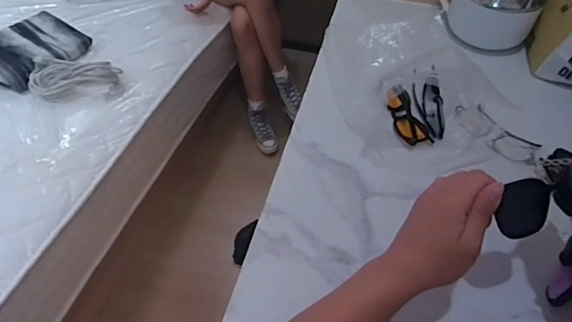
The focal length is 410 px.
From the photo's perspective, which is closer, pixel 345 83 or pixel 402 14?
pixel 345 83

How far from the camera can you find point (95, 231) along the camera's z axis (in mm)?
1224

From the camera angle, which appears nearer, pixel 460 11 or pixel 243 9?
pixel 460 11

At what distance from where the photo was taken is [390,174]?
21.59 inches

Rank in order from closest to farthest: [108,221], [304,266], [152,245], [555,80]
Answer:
[304,266] < [555,80] < [108,221] < [152,245]

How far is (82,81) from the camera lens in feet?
4.141

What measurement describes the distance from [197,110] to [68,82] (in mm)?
473

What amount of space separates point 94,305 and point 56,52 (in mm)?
815

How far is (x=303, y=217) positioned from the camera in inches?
20.09

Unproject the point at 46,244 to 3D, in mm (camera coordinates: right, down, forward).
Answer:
(-554, 194, 996)

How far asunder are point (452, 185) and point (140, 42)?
1338 millimetres

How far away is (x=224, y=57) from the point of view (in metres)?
1.738

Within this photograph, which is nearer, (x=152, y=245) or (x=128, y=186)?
(x=128, y=186)

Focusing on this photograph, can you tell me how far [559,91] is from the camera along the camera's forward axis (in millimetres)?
680

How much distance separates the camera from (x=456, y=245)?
35.1cm

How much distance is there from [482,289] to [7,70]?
1.353 meters

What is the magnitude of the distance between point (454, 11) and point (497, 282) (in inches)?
20.60

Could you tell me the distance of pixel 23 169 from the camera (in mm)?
1097

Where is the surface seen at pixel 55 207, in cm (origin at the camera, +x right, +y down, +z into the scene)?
(-55.8, 11.2, 104.1)

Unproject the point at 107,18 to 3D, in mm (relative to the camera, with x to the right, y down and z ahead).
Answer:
(-662, -533, 1573)

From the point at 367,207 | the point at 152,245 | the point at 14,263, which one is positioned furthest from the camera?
the point at 152,245

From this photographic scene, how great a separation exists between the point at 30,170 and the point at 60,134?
0.133 m

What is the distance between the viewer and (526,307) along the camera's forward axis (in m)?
0.434
